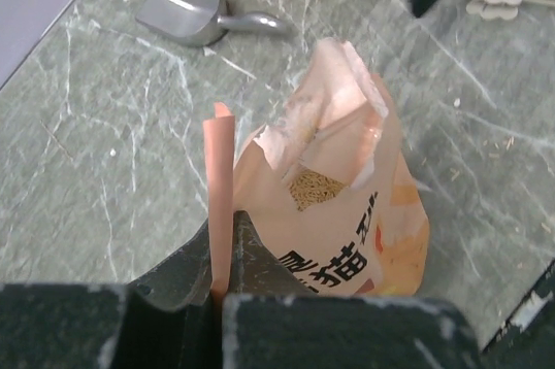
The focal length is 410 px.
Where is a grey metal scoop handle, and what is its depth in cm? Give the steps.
Location: (261, 23)
Edge pixels: (217, 18), (288, 25)
Size in pixels = √((288 - 217)² + (25 - 18)²) = 71 px
Physical size ≈ 8.6 cm
Depth = focal length × physical size / size in pixels = 410 × 8.6 / 71 = 49.7 cm
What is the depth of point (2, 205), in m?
0.56
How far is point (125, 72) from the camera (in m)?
0.56
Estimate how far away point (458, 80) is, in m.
0.39
